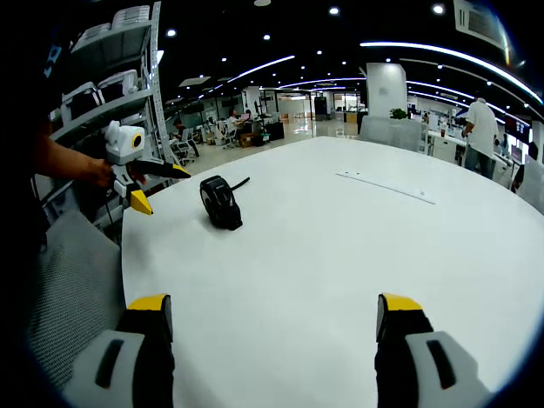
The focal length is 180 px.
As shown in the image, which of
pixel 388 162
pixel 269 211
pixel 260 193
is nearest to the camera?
pixel 269 211

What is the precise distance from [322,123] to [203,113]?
4065 mm

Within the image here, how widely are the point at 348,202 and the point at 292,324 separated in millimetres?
279

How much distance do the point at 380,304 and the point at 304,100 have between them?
653.7 centimetres

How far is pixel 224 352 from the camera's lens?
0.136 m

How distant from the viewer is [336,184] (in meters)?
0.447

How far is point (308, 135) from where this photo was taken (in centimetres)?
467.2

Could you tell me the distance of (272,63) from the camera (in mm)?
4378

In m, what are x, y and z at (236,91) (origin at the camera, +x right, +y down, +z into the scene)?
(-1.304, -4.061, 5.681)

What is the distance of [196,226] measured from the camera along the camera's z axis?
34.9 centimetres

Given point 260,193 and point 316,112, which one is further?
point 316,112

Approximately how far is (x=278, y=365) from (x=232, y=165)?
672mm

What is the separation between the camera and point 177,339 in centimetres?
14.6

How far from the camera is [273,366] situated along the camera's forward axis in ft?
0.399

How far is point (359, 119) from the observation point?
485.2 centimetres

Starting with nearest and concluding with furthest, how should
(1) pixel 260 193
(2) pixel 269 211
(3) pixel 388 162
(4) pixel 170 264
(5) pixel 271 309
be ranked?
(5) pixel 271 309 < (4) pixel 170 264 < (2) pixel 269 211 < (1) pixel 260 193 < (3) pixel 388 162

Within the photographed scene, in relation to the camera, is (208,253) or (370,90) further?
(370,90)

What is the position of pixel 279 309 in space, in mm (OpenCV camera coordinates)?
(8, 117, 181)

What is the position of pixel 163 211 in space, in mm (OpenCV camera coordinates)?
(-289, 18, 428)

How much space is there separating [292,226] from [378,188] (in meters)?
0.260

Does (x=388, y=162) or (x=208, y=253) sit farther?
(x=388, y=162)

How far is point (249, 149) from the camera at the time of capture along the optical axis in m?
4.407

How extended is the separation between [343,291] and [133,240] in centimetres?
42.4
